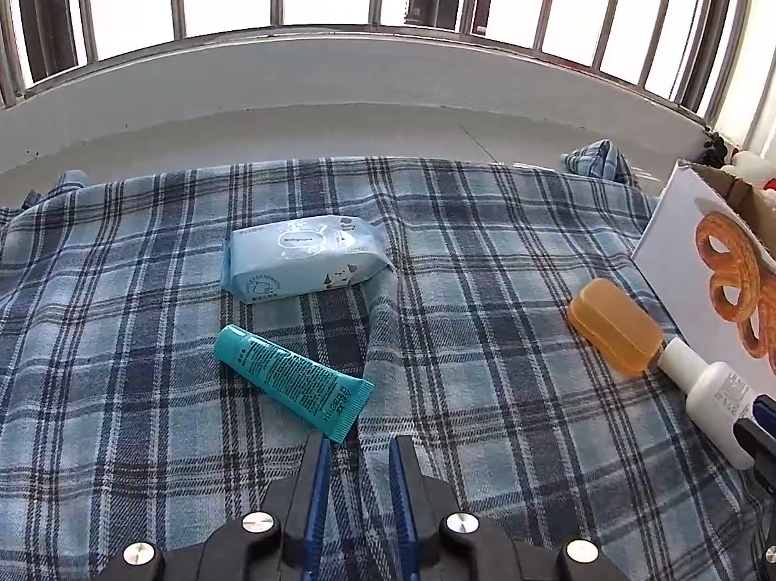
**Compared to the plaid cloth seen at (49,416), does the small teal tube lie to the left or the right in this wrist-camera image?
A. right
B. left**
A

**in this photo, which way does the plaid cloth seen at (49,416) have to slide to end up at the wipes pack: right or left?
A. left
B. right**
B

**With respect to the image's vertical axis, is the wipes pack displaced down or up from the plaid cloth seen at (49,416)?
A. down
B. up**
B

